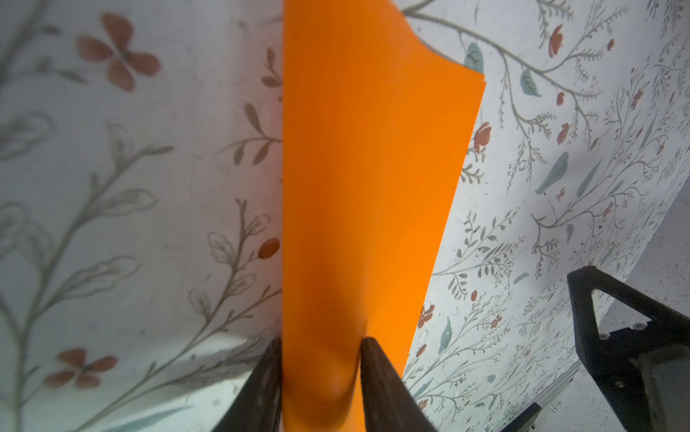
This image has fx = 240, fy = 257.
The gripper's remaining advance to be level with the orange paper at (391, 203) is 0.022 m.
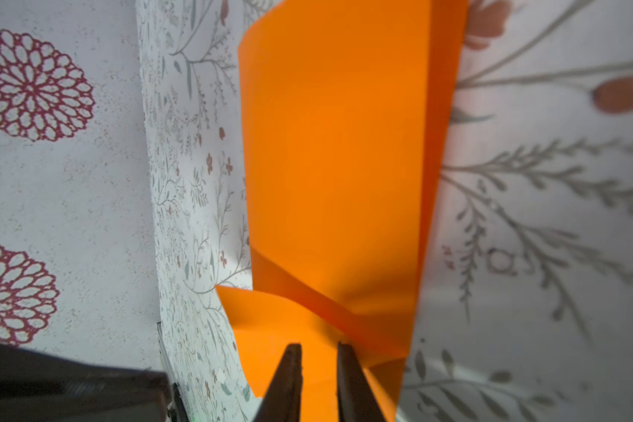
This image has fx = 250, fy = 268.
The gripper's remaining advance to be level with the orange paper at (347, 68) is 0.030 m.
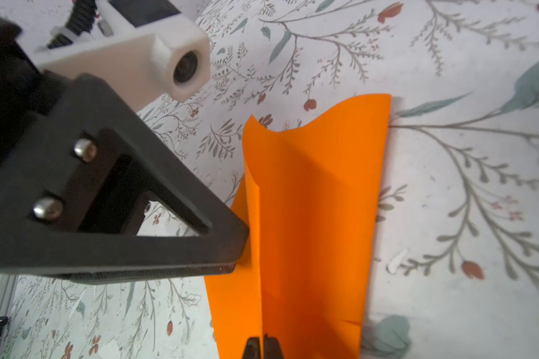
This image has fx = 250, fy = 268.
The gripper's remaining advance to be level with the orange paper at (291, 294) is 0.025 m.
